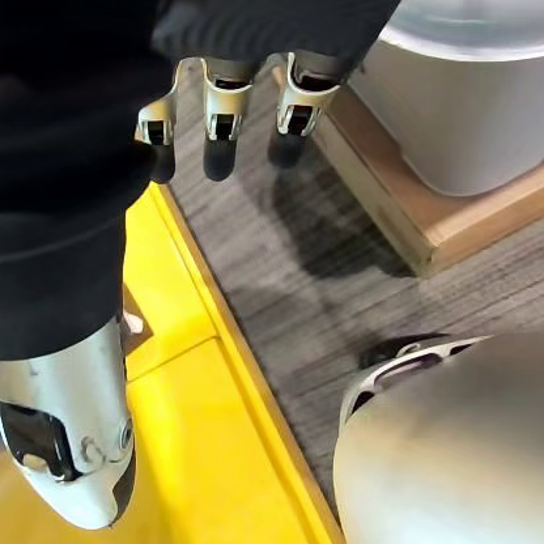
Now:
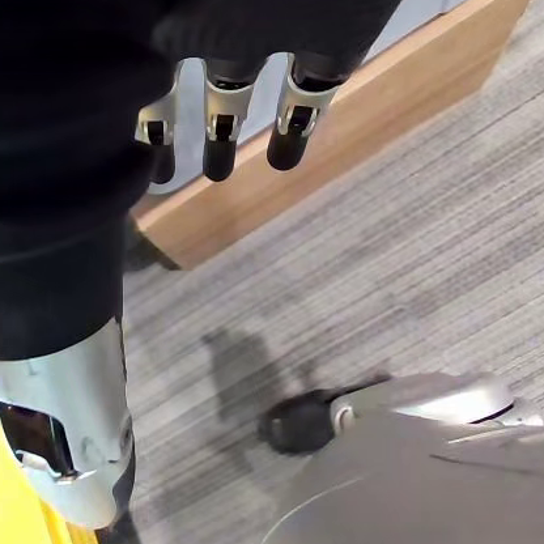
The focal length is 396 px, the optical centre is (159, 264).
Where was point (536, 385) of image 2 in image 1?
out of view
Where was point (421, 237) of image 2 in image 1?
out of view
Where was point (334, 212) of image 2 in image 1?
out of view
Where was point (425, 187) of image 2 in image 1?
out of view
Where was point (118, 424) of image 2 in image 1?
on the gripper
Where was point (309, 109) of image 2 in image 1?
on the gripper
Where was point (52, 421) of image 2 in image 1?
on the gripper
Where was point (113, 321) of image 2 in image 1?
on the gripper
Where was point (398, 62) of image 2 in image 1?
out of view
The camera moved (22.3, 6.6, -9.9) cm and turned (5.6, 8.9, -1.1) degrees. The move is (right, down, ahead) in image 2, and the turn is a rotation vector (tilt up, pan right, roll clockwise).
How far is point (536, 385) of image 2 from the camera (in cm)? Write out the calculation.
Same point in image 1: out of view, so can't triangulate
Estimated depth: about 47.8 cm
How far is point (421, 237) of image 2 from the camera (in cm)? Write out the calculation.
Same point in image 1: out of view, so can't triangulate
Estimated depth: about 55.9 cm
